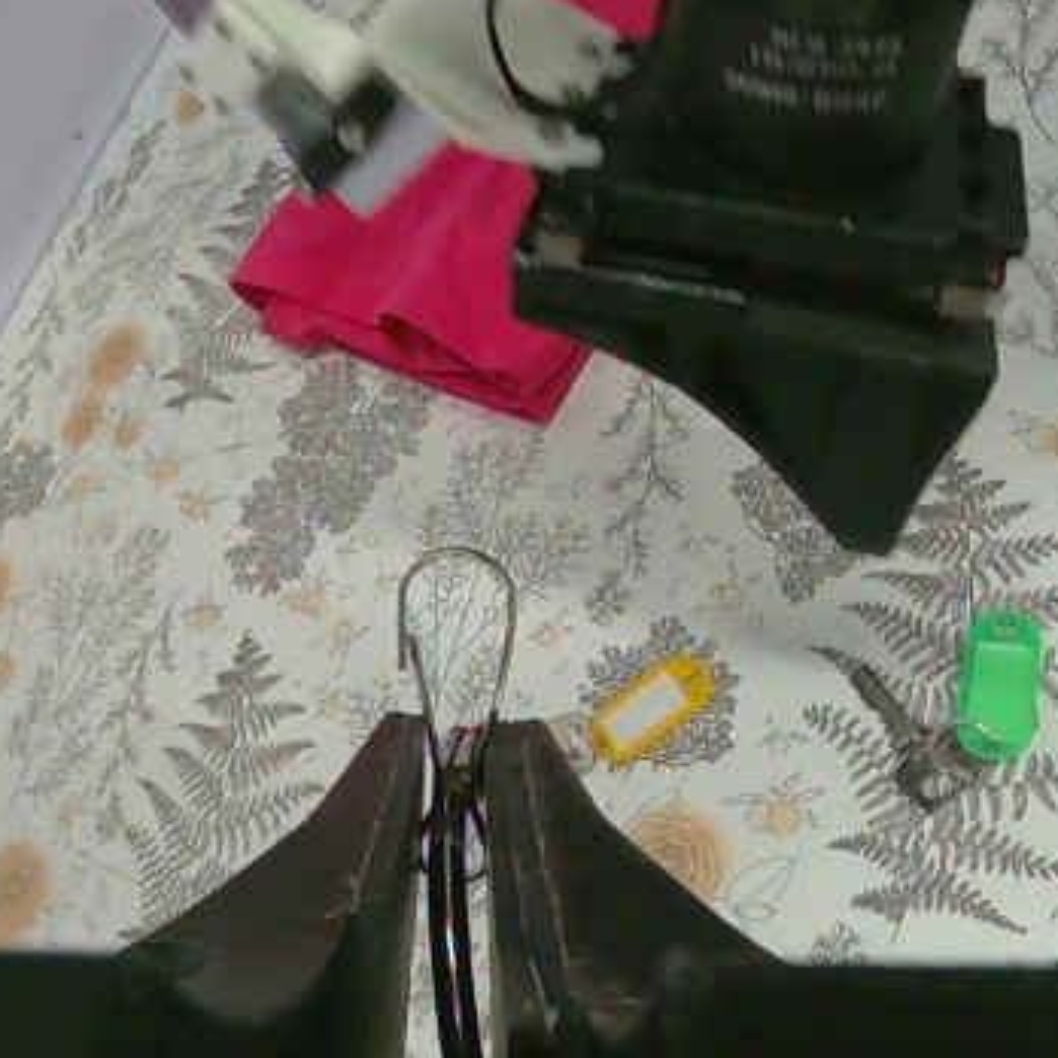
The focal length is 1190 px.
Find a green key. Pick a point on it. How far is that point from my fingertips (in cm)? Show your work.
Where the fingertips would meet: at (448, 742), depth: about 14.9 cm
Green key: at (995, 728), depth: about 36.0 cm
Ahead = object depth - fingertip depth = 36.0 - 14.9 = 21.1 cm
Right of the fingertips: about 16.2 cm
Down from the fingertips: about 2.2 cm
Total distance = sqrt(ahead^2 + right^2 + down^2) = sqrt(21.1^2 + 16.2^2 + 2.2^2) = 26.7 cm
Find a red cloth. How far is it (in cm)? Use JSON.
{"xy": [405, 287], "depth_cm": 50.5}
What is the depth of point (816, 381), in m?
0.262
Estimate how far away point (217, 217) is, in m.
0.651
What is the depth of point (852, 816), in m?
0.375
